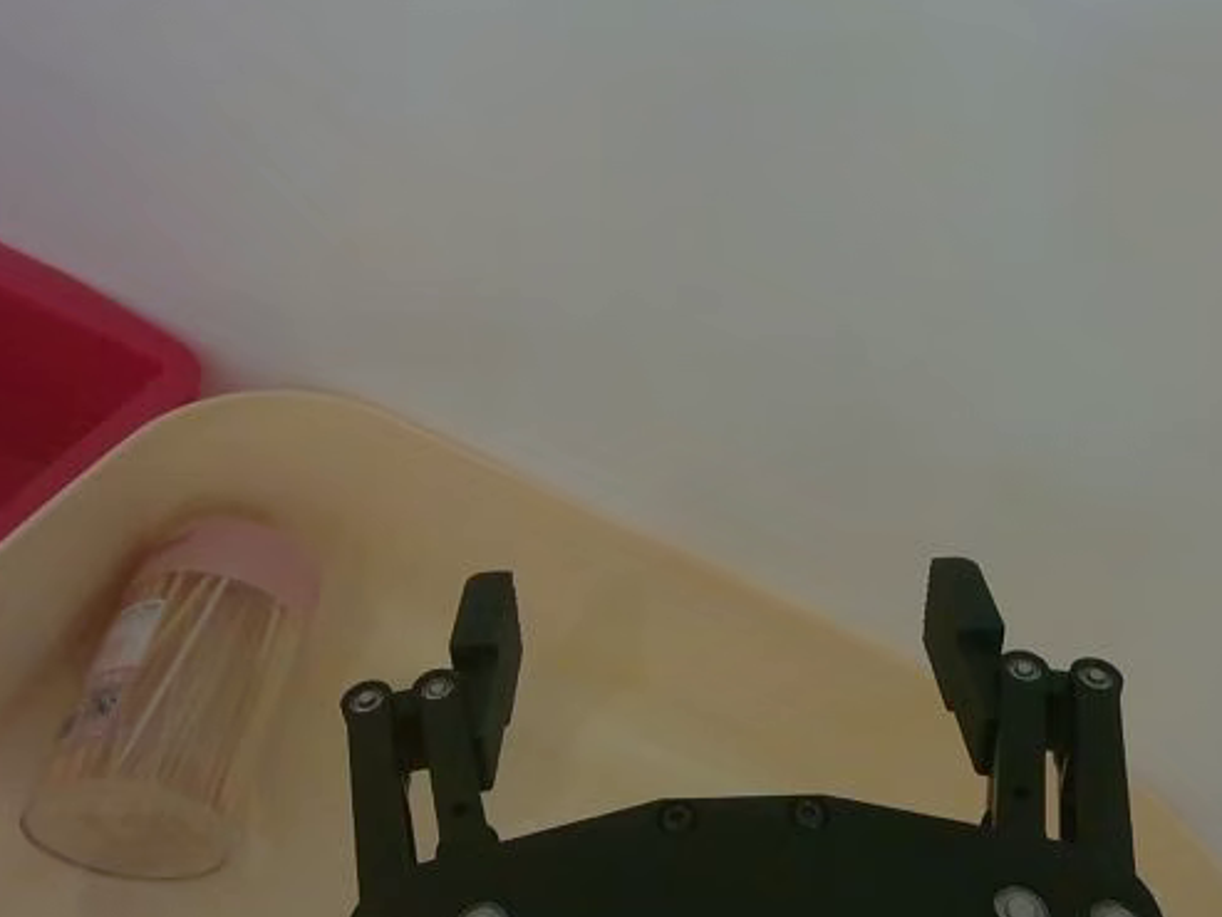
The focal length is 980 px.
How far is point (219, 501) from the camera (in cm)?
27.0
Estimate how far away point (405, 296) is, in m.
0.282
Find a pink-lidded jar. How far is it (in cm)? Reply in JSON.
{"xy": [140, 796], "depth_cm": 21.3}
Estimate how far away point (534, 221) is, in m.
0.258
